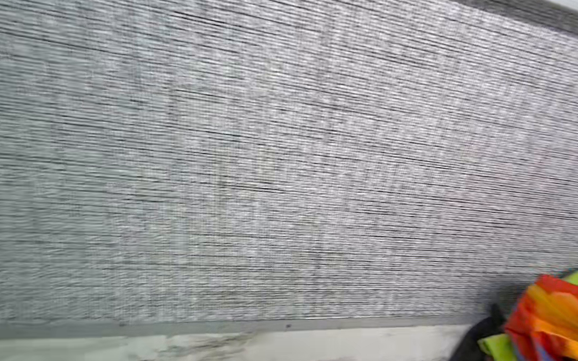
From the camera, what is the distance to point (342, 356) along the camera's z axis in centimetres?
48.4

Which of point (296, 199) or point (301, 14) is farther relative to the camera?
point (296, 199)

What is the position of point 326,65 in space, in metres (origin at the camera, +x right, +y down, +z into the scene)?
(0.047, -0.125, 0.436)

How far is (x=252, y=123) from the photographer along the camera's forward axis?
470 mm

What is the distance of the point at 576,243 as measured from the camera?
1.765 feet

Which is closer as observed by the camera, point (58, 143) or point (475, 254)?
point (58, 143)

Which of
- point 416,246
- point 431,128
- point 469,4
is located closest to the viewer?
point 469,4

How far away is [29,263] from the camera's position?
54.2cm

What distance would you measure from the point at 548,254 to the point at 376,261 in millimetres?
322

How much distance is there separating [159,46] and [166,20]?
0.026m

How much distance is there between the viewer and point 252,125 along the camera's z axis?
0.472 meters

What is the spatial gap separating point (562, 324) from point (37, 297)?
2.190 ft

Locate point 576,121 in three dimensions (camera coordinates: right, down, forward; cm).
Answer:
(41.7, -8.5, 44.6)

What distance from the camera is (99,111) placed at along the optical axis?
0.470 m

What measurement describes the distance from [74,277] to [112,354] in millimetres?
113

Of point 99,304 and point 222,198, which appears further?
point 99,304

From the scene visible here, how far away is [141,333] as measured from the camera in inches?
20.41

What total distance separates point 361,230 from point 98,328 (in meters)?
0.355

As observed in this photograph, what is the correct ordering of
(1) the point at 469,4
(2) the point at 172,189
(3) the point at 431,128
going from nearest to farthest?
(1) the point at 469,4
(3) the point at 431,128
(2) the point at 172,189

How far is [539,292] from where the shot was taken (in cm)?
42.3

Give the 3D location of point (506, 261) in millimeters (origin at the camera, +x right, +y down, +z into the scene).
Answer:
(376, 132, 554)

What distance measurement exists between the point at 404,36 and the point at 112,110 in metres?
0.334

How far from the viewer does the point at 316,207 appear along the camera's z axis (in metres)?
0.515
